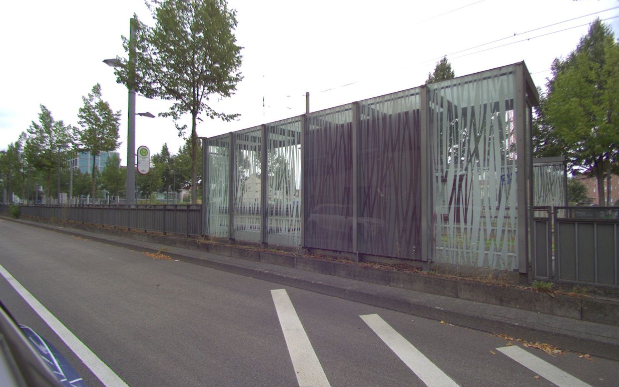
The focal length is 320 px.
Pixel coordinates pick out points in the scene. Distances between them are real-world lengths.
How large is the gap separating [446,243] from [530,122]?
5.93 feet

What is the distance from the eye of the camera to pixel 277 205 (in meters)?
6.82

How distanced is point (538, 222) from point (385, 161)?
7.36 feet

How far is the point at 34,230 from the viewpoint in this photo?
719 inches

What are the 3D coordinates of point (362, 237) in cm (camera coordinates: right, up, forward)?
(97, -74, 544)

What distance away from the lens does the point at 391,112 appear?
516 centimetres

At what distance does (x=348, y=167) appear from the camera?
227 inches

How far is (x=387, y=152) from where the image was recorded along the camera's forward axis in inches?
208

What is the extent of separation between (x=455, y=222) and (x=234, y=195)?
16.8 ft

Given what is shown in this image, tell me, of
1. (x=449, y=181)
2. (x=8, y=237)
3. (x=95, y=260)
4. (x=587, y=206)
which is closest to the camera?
(x=587, y=206)

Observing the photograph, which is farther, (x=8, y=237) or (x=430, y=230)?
(x=8, y=237)

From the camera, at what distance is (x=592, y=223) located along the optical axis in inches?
138

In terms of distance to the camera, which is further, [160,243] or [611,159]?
[611,159]

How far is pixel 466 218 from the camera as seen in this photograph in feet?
14.1

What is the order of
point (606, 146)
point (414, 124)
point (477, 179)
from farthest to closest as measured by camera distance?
1. point (606, 146)
2. point (414, 124)
3. point (477, 179)

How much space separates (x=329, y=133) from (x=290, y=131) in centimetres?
170

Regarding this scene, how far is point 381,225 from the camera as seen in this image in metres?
5.28

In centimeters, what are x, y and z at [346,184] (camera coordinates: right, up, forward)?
(75, 14, 574)

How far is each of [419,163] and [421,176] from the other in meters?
0.21

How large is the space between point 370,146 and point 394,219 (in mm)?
1272

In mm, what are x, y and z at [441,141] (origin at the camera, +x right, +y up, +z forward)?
(1976, 717, 4629)

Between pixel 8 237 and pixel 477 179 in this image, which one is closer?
pixel 477 179

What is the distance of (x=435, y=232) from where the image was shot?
4.67 meters
